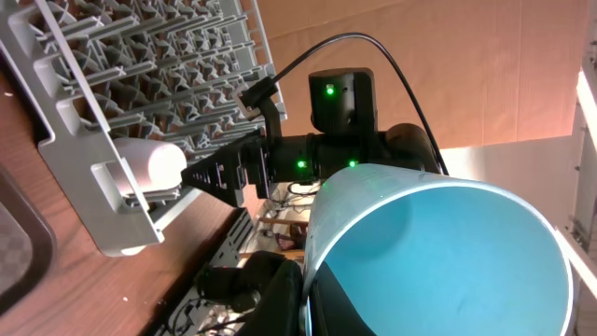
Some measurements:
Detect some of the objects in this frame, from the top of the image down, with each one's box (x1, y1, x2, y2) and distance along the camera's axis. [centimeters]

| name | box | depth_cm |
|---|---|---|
| gray plastic rack | [0, 0, 274, 256] | 34.4 |
| white cylinder | [107, 138, 187, 196] | 35.3 |
| dark gray tray | [0, 166, 55, 315] | 31.2 |

